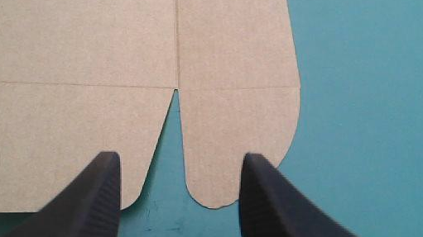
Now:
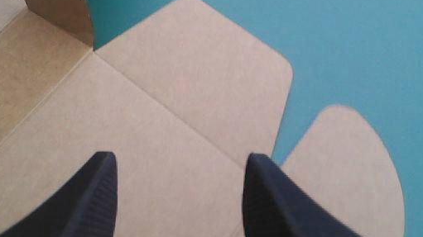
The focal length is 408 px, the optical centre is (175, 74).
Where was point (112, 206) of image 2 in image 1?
on the gripper
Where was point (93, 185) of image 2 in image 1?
on the gripper
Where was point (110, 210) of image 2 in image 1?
on the gripper
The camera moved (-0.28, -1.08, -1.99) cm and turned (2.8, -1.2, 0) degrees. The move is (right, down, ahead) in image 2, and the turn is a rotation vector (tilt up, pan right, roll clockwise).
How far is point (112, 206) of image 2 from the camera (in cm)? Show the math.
In image 1: it moves with the camera, so can't triangulate
Depth by eye ≈ 11.4 cm
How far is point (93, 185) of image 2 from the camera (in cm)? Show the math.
In image 1: it moves with the camera, so can't triangulate
Depth by eye ≈ 9.6 cm
